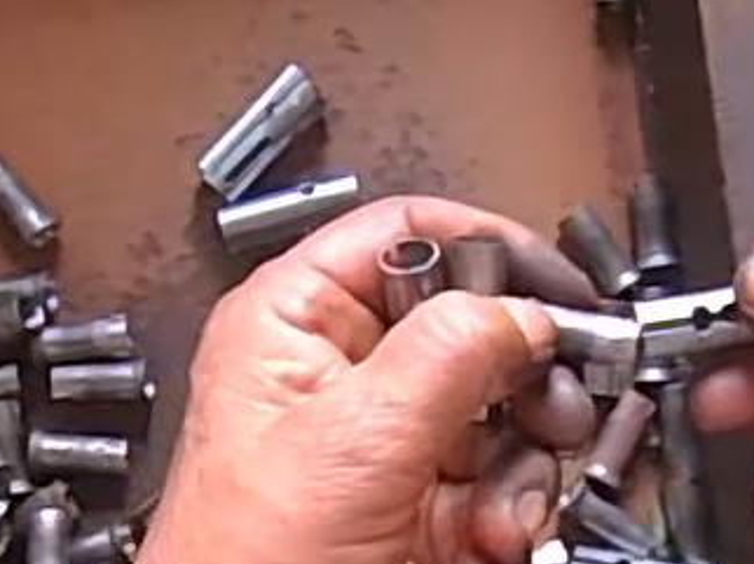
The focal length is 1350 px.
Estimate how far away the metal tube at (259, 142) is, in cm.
35.2
